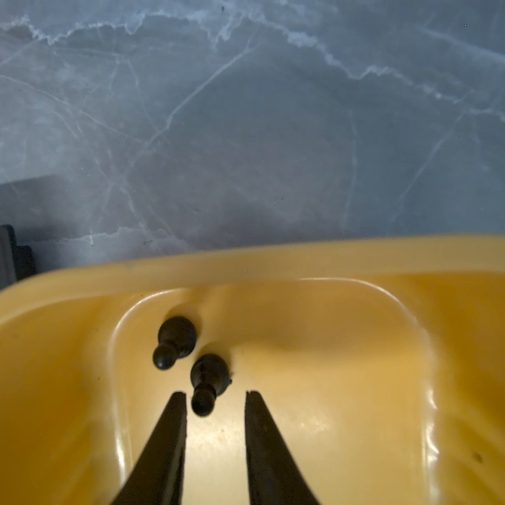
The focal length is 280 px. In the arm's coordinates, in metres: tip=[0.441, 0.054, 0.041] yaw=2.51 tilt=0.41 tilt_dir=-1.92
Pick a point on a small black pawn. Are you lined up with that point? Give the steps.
Small black pawn: at (208, 380)
Spot straight below the gripper: (213, 395)
Offset right in the image ~ -0.003 m
Offset up in the image ~ 0.002 m
Image right, in the arm's axes = (cos(yaw), sin(yaw)) = (cos(2.51), sin(2.51)) = (-0.807, 0.590)
Image up, in the arm's axes = (-sin(yaw), cos(yaw)) = (-0.590, -0.807)
Move = offset right * image right + offset up * image up = -0.003 * (-0.807, 0.590) + 0.002 * (-0.590, -0.807) = (0.001, -0.003) m
Goal = tip + move = (0.441, 0.054) + (0.001, -0.003) = (0.442, 0.051) m
Length of the move = sqrt(0.001**2 + (-0.003)**2) = 0.003 m
Lined up (within 0.02 m)? 0.003 < 0.02, so yes
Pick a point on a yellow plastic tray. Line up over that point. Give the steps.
Yellow plastic tray: at (301, 258)
Spot straight below the gripper: (213, 395)
Offset right in the image ~ 0.021 m
Offset up in the image ~ 0.051 m
Image right, in the arm's axes = (cos(yaw), sin(yaw)) = (cos(2.51), sin(2.51)) = (-0.807, 0.590)
Image up, in the arm's axes = (-sin(yaw), cos(yaw)) = (-0.590, -0.807)
Move = offset right * image right + offset up * image up = 0.021 * (-0.807, 0.590) + 0.051 * (-0.590, -0.807) = (-0.047, -0.029) m
Goal = tip + move = (0.441, 0.054) + (-0.047, -0.029) = (0.394, 0.025) m
Length of the move = sqrt((-0.047)**2 + (-0.029)**2) = 0.055 m
Already lined up (within 0.02 m)? 0.055 >= 0.02, so no
